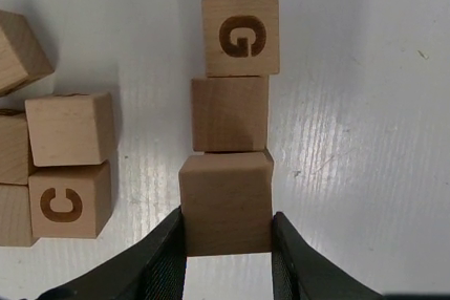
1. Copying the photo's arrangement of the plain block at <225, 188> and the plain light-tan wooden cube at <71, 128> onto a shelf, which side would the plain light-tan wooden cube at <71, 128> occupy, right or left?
left
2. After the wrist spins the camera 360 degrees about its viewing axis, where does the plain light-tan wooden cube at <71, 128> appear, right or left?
left
